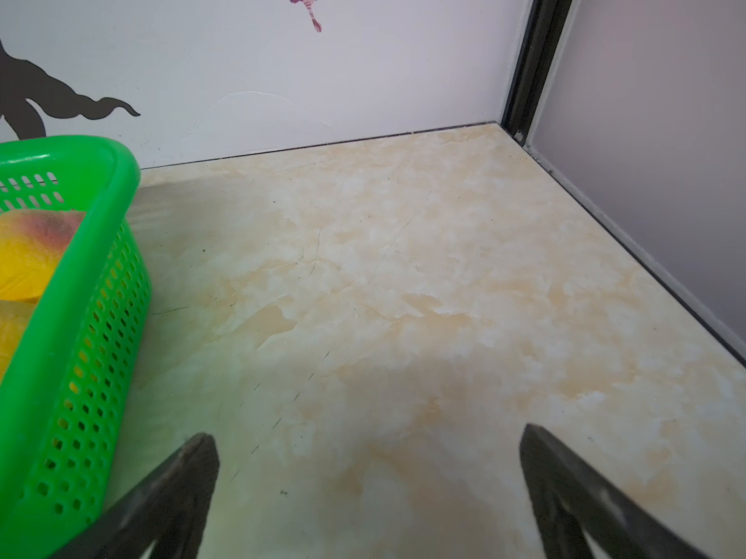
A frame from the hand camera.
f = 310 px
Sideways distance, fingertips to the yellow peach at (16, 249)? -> left 0.201 metres
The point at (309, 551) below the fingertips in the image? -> yes
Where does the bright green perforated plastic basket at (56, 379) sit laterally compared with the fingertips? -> left 0.120 metres
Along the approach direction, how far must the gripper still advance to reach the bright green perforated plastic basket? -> 0.026 metres
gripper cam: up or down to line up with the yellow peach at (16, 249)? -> up
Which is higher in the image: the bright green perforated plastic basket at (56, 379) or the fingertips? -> the bright green perforated plastic basket at (56, 379)
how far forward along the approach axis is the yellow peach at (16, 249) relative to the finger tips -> 0.099 metres
